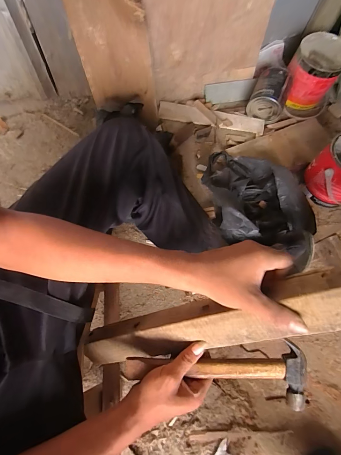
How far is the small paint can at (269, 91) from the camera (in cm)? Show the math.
Opposite edges: (279, 67), (260, 119)
Real size ≈ 17.9 cm
Size in the image = √((279 - 260)² + (119 - 67)²) = 55 px
Focal length ≈ 260 px
Depth = focal length · real size / size in the image = 260 · 17.9 / 55 = 84.6 cm
